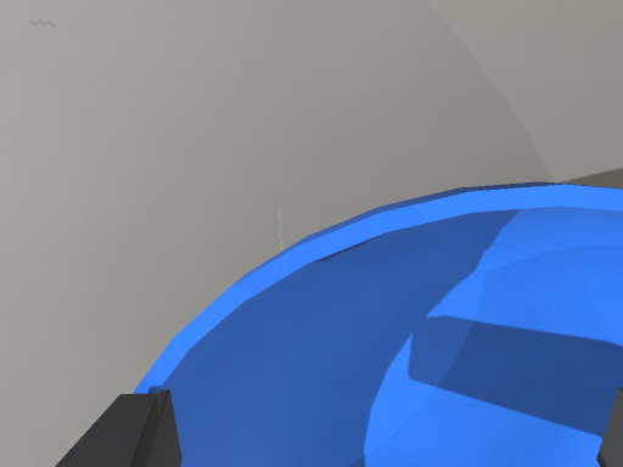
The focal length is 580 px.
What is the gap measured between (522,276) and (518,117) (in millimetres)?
32

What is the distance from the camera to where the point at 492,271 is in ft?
0.379

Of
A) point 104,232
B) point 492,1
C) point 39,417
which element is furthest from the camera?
point 39,417

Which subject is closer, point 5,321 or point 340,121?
point 340,121

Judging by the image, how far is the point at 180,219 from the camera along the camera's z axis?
11.5 centimetres

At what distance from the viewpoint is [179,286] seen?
122 mm

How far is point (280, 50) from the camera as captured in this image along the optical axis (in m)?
0.100

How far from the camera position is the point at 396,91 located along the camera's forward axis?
0.103 meters

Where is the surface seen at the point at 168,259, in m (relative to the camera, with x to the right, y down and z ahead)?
(-0.030, 0.005, 0.119)

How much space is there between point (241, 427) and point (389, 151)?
6.8 centimetres

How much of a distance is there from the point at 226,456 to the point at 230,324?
0.141ft

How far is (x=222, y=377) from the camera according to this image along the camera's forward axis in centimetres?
11.4

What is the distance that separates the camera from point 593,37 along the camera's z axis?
0.099 meters

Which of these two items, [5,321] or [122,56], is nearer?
[122,56]

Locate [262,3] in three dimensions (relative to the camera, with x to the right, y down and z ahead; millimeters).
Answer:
(-8, -39, 97)

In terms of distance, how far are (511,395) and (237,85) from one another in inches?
3.55

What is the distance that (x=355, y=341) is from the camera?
124 mm
